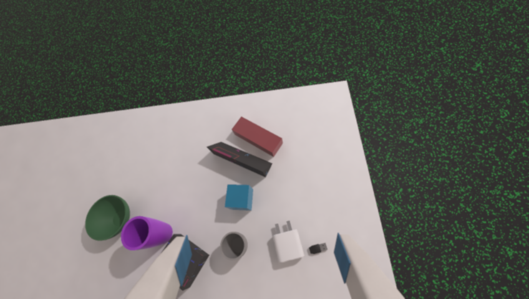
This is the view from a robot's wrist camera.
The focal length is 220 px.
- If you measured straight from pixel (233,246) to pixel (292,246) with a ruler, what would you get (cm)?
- 11.2 centimeters
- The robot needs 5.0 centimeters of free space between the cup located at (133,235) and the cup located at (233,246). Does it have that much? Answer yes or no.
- yes
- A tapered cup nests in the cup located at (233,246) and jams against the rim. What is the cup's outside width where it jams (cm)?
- 4.0 centimeters
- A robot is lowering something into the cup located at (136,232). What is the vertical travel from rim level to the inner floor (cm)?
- 7.7 centimeters
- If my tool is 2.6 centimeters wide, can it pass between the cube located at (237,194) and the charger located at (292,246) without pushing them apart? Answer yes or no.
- yes
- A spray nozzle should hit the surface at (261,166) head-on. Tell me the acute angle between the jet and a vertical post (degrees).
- 53°
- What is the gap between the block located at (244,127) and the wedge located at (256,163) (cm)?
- 1.3 centimeters
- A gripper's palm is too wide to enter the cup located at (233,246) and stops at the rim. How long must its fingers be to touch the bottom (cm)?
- 4.0 centimeters
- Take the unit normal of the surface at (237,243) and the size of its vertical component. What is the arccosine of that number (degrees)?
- 0°
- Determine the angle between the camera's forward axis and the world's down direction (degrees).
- 23°
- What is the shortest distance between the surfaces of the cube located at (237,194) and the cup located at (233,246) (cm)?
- 4.1 centimeters
